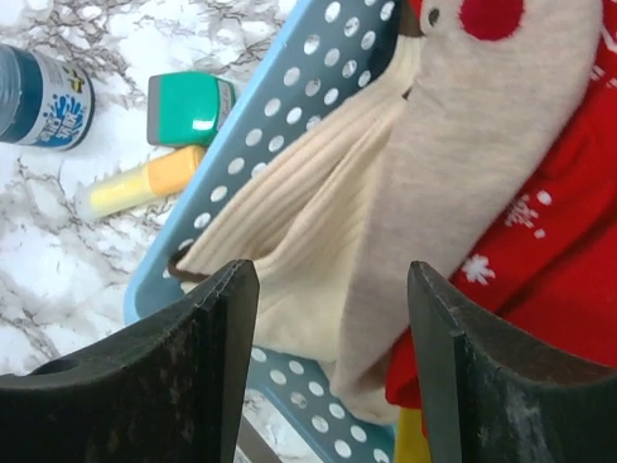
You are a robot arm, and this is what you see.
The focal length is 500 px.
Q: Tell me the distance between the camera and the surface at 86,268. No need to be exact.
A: Roughly 0.37 m
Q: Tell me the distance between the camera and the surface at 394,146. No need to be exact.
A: Roughly 0.19 m
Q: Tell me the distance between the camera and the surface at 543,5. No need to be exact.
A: Roughly 0.15 m
